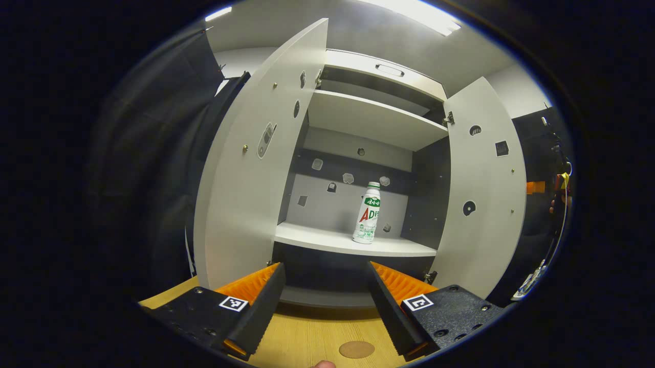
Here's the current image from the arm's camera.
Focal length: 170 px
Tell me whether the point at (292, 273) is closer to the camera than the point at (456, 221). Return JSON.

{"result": false}

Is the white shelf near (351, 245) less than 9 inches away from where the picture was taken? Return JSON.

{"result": false}

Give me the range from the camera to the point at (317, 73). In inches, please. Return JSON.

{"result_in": 14.3}

